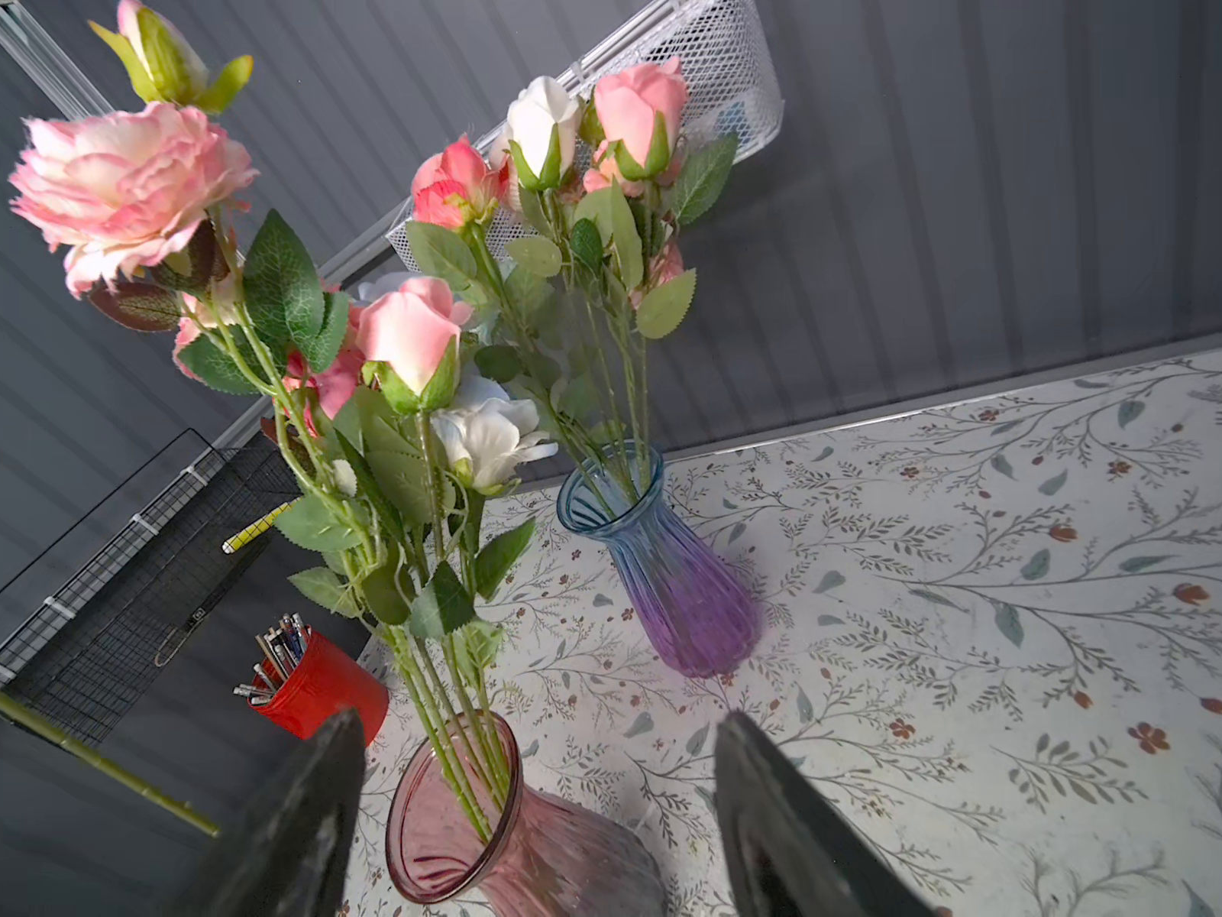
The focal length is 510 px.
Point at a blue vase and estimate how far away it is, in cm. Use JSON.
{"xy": [673, 579], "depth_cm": 44.1}
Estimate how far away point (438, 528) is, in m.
0.265
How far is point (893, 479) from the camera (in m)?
0.531
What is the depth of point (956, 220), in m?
0.483
